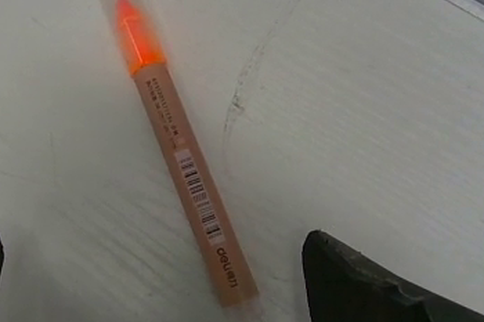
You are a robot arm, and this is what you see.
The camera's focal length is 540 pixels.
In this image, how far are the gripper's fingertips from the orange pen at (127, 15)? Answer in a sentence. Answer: The orange pen at (127, 15) is located 7.5 cm from the end effector's fingertips.
